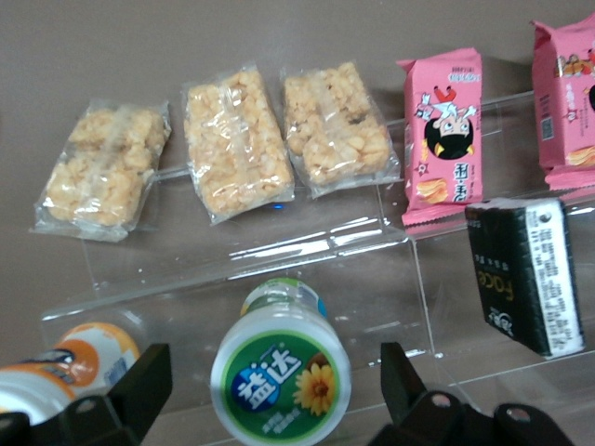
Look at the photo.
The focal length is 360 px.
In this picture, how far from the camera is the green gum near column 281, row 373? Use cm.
13.7
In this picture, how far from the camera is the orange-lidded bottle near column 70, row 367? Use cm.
16.3
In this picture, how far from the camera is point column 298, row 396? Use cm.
13.7
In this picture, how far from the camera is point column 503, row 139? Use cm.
30.6
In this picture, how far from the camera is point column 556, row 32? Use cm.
24.3
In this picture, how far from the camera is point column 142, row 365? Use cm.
12.0
